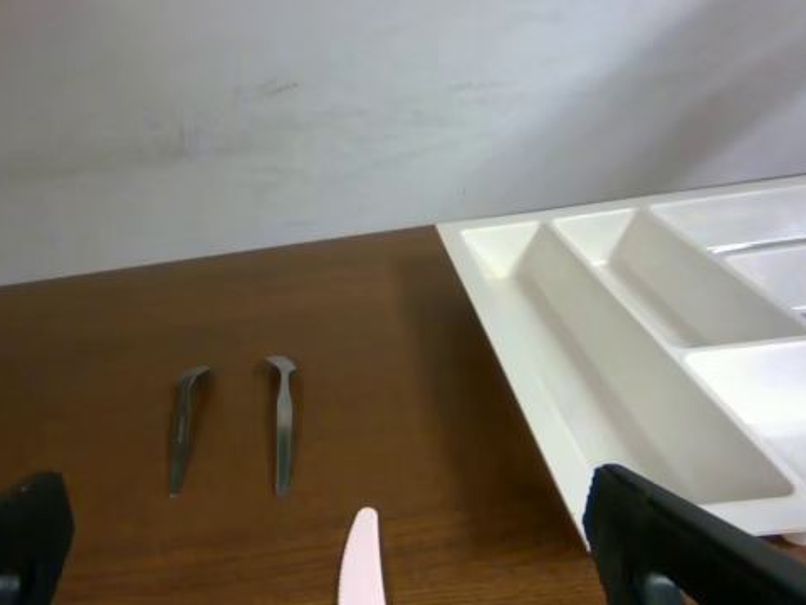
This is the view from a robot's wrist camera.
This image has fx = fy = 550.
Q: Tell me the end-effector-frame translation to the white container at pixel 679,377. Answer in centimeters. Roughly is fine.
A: 19 to the right, 9 down, 18 forward
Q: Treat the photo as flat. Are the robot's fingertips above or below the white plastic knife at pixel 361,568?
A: above
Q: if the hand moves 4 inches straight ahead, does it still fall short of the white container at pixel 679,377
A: yes
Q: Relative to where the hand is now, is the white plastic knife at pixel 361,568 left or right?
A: right
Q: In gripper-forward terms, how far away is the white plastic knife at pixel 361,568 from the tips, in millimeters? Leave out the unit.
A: 112
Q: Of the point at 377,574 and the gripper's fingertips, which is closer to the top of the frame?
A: the gripper's fingertips
